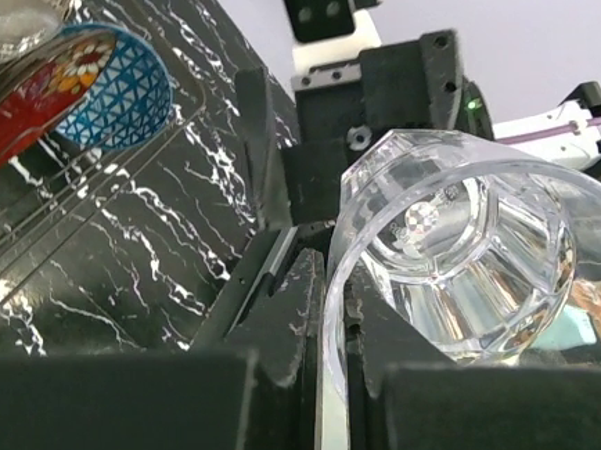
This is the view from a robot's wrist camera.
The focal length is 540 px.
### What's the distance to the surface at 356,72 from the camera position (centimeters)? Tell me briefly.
Relative to the camera, the surface at 356,72 sits at a depth of 33.4 cm.

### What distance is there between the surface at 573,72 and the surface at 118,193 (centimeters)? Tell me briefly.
distance from the surface at 573,72 to the surface at 118,193 is roughly 67.9 cm

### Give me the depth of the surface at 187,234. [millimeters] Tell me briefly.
Relative to the camera, the surface at 187,234 sits at a depth of 606 mm.

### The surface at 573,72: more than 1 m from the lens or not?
No.

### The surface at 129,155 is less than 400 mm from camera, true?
No.

